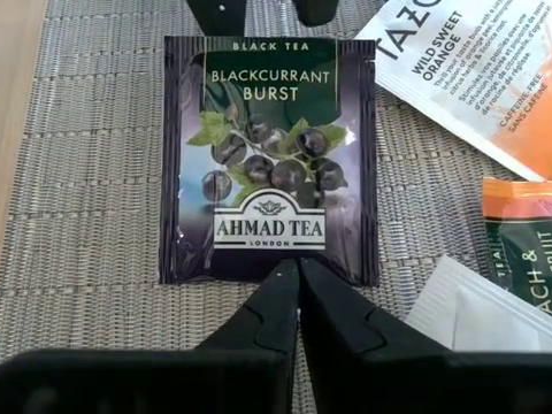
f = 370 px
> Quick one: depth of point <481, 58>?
Close to 5.0 inches.
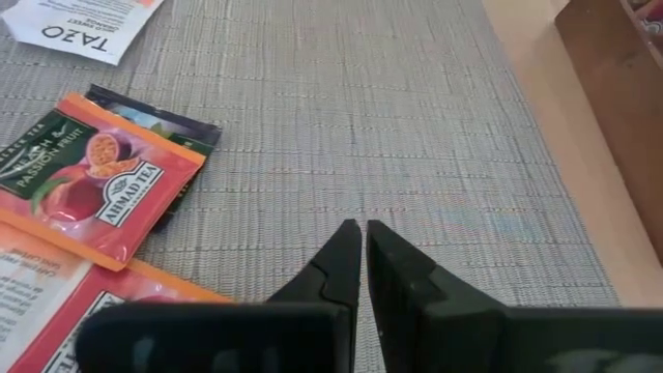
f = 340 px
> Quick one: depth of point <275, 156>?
Close to 7.1 inches.
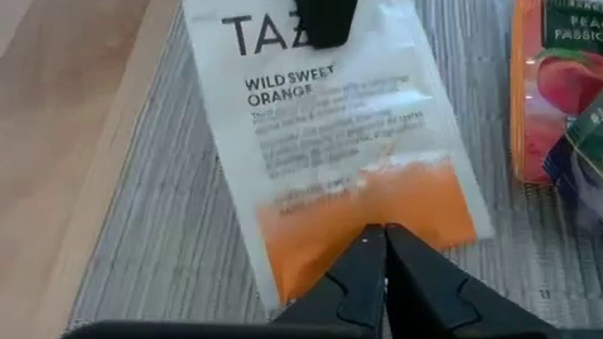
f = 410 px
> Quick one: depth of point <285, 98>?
Close to 4.4 inches.
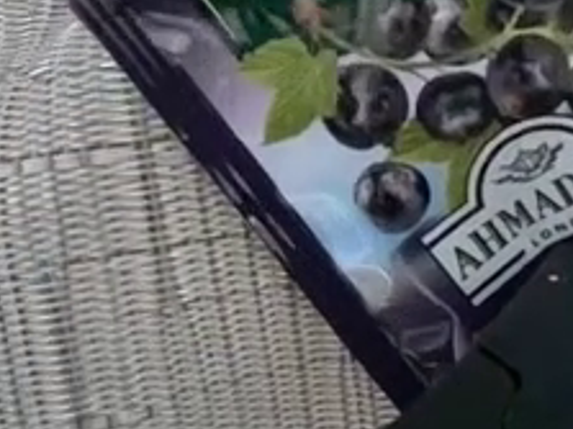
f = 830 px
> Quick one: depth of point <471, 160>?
Close to 3.5 inches.
